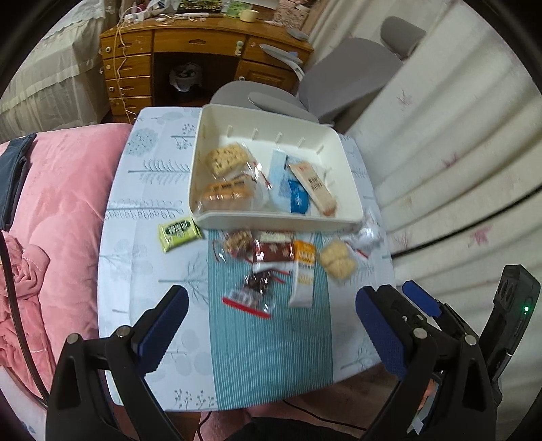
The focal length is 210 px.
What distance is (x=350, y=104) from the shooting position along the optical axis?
22.00 inches

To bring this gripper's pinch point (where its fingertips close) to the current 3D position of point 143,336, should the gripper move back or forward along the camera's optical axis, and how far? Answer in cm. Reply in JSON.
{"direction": "back", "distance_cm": 6.6}

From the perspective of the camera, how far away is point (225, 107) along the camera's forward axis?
36.6cm

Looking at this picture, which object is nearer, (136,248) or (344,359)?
(136,248)

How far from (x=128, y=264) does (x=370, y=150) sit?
70.2cm

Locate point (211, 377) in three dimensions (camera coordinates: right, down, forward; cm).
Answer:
(-9.7, 24.4, 27.3)

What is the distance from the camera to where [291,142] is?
48.6cm

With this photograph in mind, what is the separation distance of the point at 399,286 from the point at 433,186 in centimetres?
27.1

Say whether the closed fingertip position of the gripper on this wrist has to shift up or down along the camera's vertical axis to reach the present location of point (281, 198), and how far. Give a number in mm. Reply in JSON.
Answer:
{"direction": "up", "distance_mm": 97}

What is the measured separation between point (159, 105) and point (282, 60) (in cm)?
86.1

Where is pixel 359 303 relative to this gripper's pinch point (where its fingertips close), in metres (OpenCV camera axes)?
(0.050, 0.006, -0.028)

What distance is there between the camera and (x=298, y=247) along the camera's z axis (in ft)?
1.249

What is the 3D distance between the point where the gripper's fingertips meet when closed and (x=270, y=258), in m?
0.220

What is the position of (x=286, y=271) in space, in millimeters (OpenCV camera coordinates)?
(30, 76, 375)

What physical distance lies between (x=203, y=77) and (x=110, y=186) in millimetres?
1332

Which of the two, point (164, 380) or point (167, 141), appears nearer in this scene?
point (164, 380)

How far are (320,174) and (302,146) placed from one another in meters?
0.103

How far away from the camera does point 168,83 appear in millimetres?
1085

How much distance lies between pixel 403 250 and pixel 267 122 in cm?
45.9

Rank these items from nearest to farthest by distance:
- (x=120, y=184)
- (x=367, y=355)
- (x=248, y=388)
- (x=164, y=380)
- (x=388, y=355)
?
1. (x=388, y=355)
2. (x=164, y=380)
3. (x=248, y=388)
4. (x=120, y=184)
5. (x=367, y=355)

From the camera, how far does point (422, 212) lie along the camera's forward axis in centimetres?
39.9

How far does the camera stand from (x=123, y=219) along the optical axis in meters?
0.313

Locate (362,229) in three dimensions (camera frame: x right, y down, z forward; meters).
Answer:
(0.196, -0.002, 0.410)

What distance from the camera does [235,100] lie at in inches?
31.01

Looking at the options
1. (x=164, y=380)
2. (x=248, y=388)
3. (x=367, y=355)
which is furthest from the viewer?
(x=367, y=355)

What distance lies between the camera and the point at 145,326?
71 mm

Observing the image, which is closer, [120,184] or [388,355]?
[388,355]
